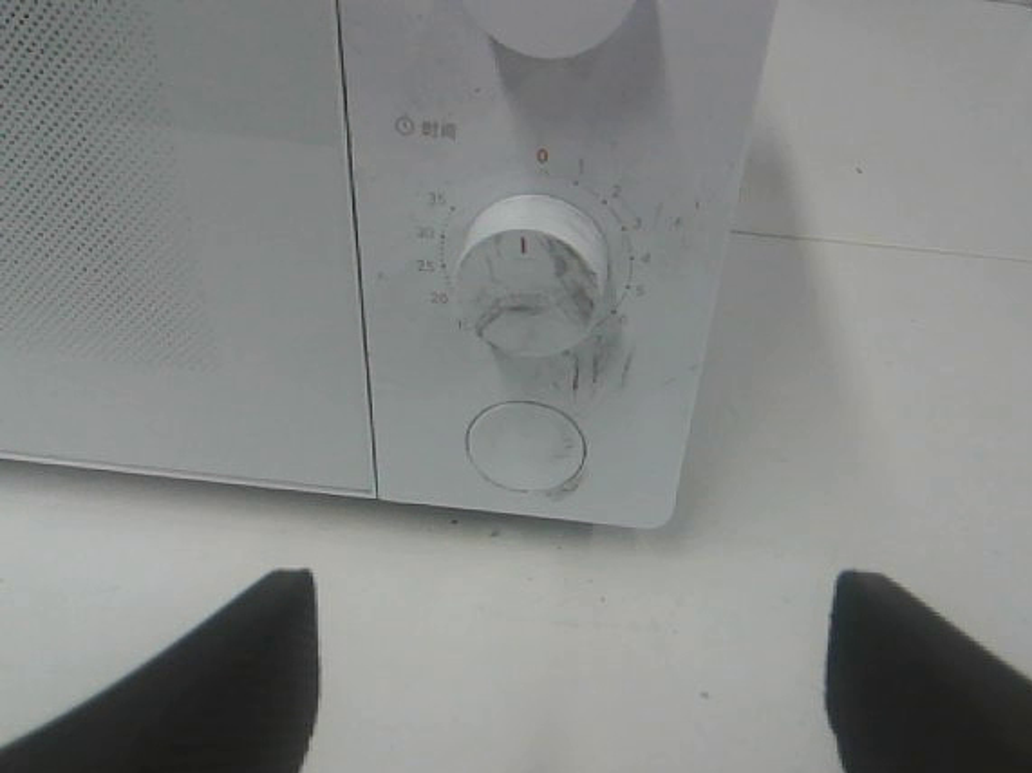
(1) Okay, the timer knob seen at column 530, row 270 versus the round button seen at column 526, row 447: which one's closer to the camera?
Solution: the timer knob
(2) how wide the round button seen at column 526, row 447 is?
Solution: 0.035 metres
